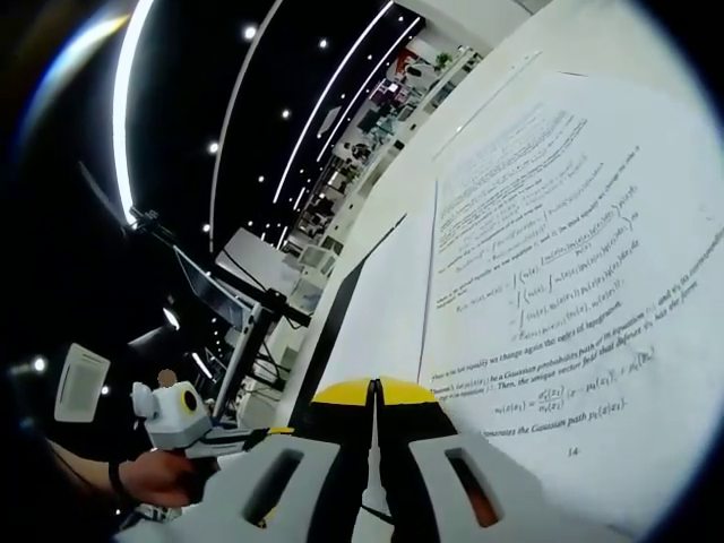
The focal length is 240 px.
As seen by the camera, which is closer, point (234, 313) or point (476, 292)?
point (476, 292)

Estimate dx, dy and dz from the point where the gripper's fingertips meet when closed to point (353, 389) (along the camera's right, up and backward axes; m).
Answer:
(-0.011, 0.013, 0.031)

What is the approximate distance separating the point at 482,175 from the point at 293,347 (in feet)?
6.352

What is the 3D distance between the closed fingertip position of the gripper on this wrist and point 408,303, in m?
0.067

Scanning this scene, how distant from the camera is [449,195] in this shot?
0.205 metres

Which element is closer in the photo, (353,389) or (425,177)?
(353,389)

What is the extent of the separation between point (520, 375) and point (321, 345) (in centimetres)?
32.9

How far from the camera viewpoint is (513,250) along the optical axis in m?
0.098

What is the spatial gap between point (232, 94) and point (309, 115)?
9.141ft

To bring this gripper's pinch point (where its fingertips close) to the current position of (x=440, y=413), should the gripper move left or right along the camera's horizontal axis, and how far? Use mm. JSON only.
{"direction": "right", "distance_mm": 22}

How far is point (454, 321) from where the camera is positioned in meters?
0.113

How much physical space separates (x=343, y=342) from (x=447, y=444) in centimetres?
21.9

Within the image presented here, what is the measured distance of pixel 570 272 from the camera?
0.208 feet

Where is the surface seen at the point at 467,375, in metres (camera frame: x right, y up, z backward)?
(0.039, -0.040, -0.086)

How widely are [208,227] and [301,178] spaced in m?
2.739

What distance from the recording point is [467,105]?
35.5 cm

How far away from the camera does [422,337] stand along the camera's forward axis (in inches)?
5.19

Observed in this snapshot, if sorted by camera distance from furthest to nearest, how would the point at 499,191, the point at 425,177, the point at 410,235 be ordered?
the point at 425,177 → the point at 410,235 → the point at 499,191

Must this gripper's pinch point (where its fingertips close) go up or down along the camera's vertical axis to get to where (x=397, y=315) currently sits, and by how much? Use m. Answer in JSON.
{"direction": "up", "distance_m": 0.033}

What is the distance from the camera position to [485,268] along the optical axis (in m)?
0.111

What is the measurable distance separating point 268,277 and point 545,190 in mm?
4658

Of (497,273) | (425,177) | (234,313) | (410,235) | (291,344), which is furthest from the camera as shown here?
(291,344)

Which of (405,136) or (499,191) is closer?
(499,191)

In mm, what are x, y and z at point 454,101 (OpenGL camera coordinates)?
(233, 493, -507)

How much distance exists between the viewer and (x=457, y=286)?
12.6 centimetres

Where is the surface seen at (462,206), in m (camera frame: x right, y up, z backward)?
(0.070, 0.055, -0.170)

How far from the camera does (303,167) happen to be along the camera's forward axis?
538.3 cm
